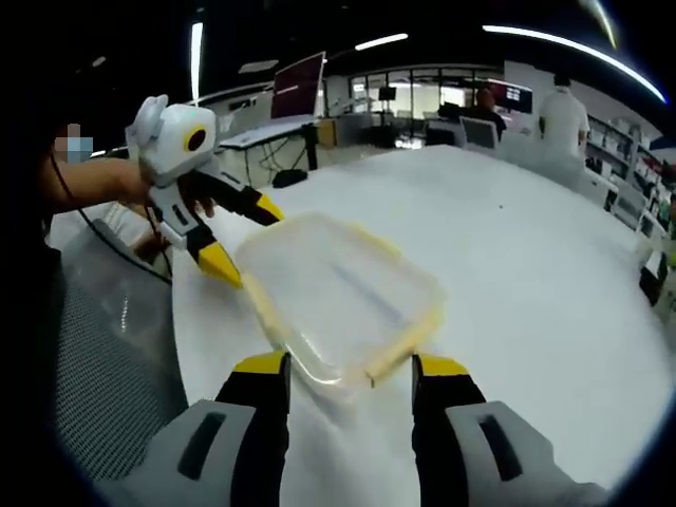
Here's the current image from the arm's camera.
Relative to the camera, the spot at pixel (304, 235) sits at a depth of 0.23 m.
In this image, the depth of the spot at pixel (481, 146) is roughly 1.68 m.
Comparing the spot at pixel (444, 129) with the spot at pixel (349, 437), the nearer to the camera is the spot at pixel (349, 437).
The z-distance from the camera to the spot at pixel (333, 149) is 4.49 m.
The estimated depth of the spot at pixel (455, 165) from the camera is 0.63 m.
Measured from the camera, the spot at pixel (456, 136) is 3.35 m away.
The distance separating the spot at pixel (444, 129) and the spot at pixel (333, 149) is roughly 2.38 m.
